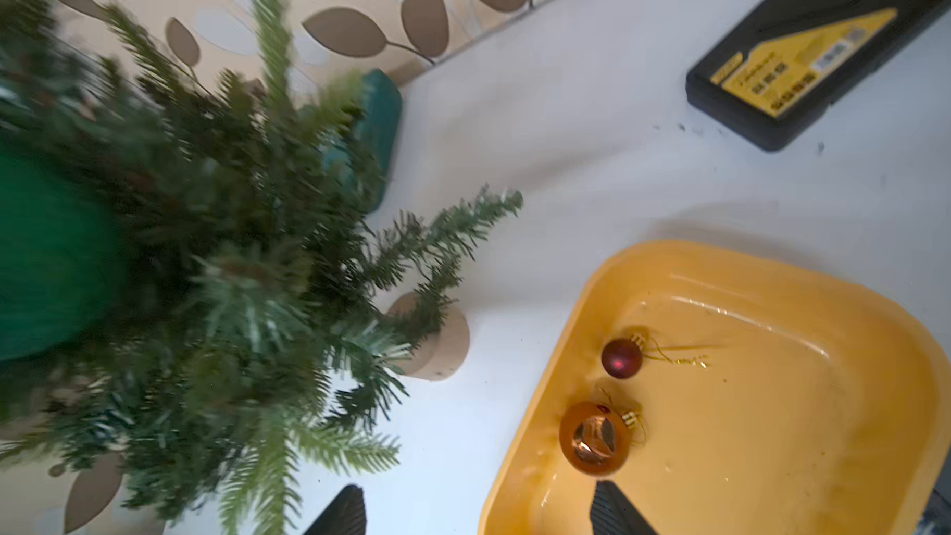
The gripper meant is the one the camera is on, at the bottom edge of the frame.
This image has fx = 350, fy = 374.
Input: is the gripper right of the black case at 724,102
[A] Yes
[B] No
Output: [B] No
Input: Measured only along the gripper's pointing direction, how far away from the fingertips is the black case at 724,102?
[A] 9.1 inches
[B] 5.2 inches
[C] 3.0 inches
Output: [A] 9.1 inches
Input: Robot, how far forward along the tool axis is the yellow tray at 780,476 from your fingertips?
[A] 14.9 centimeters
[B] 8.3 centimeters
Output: [B] 8.3 centimeters
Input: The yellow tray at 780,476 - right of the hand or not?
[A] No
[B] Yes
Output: [B] Yes
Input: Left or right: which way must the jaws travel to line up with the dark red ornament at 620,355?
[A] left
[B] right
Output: [B] right
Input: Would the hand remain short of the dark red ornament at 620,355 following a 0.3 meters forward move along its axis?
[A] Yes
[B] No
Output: [B] No
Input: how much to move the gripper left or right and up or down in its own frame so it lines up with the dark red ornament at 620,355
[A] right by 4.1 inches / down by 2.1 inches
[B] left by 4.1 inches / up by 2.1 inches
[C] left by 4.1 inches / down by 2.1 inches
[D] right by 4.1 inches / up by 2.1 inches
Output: [A] right by 4.1 inches / down by 2.1 inches
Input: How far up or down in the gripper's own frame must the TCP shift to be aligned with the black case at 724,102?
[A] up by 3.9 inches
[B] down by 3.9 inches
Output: [A] up by 3.9 inches
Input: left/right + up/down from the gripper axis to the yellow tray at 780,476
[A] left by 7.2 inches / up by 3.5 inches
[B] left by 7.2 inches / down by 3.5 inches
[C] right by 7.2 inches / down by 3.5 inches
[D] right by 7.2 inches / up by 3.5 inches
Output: [C] right by 7.2 inches / down by 3.5 inches
